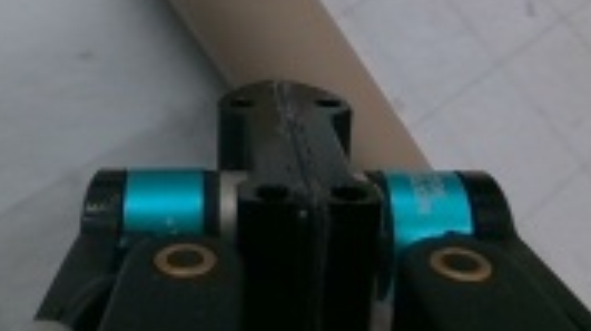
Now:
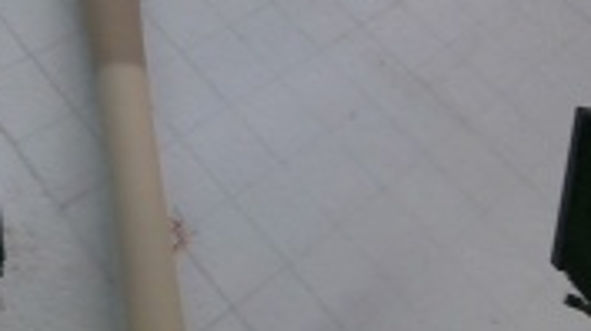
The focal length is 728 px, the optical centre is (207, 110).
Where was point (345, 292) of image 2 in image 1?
out of view
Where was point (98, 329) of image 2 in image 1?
out of view
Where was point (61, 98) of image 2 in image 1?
out of view
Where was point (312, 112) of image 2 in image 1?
out of view
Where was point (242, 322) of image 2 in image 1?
out of view
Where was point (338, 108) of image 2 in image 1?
out of view
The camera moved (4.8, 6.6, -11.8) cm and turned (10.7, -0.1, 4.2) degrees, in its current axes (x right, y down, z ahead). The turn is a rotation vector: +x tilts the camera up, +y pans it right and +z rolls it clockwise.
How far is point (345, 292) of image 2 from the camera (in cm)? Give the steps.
Same point in image 1: out of view, so can't triangulate
Depth ≈ 19.1 cm
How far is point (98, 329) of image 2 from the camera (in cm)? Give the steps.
Same point in image 1: out of view, so can't triangulate
Depth ≈ 17.5 cm
